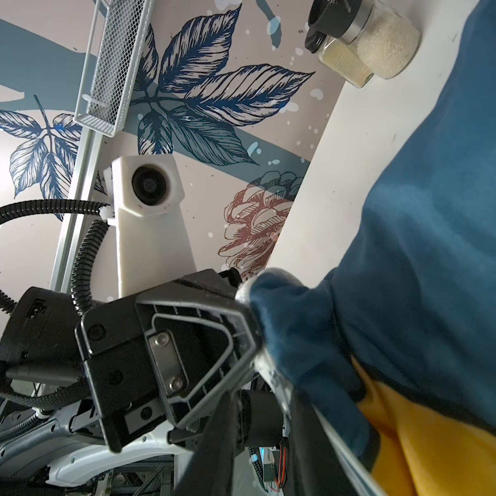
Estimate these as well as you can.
Up/down to aim the jaws at the spice jar located at 337,57 (camera frame) = up
gripper approach offset of the spice jar located at 337,57 (centimeters) = 39.7
the spice jar located at 337,57 left or right of hand = right
